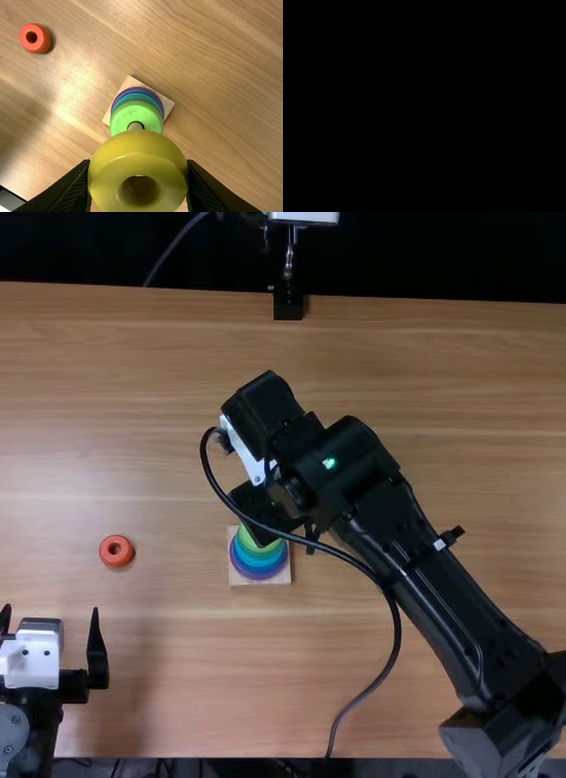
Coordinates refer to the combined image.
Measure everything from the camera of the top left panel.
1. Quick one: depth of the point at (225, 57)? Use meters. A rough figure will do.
~0.27 meters
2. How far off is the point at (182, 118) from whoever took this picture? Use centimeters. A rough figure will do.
~28 centimeters
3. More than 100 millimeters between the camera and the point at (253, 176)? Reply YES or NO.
YES
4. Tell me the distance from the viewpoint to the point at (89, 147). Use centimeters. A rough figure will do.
~30 centimeters
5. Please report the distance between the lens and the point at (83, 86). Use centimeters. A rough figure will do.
~28 centimeters
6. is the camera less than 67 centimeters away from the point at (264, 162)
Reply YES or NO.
YES
